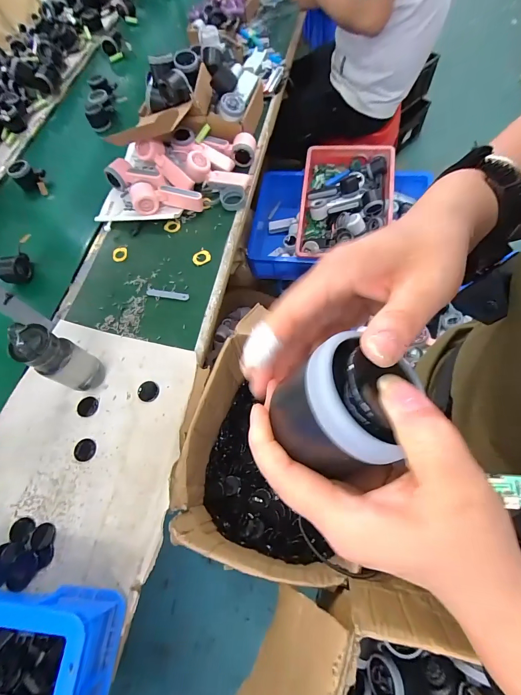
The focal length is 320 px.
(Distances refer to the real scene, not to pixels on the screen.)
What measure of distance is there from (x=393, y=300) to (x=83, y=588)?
0.585 metres

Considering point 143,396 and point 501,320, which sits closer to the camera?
point 501,320

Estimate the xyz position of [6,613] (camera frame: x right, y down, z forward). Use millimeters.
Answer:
(-294, 308, 369)

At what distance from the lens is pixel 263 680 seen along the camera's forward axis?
16.84 inches

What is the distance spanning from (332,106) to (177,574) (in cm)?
167.7

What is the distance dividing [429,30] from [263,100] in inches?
23.06

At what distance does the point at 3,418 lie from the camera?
1.888ft

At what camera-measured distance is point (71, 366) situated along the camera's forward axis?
54.8cm

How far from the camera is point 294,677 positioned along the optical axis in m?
0.406

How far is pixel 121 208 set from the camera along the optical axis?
0.785 meters

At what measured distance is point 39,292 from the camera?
783 mm

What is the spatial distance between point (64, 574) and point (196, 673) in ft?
2.764

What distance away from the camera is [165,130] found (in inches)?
28.27

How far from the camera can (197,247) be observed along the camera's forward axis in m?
0.721

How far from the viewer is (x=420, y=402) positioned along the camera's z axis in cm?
12.3

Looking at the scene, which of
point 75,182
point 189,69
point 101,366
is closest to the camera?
point 101,366

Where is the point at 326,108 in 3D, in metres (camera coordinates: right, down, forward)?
(0.243, -0.878, 1.172)

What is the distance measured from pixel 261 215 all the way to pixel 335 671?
1.273 meters

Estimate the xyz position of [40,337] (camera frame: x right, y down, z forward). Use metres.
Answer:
(-0.329, -0.015, 0.477)

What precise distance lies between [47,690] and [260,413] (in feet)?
1.776

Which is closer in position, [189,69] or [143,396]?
[143,396]

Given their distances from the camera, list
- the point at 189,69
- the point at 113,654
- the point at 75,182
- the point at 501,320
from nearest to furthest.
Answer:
1. the point at 501,320
2. the point at 113,654
3. the point at 189,69
4. the point at 75,182

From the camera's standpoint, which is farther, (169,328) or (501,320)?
(169,328)
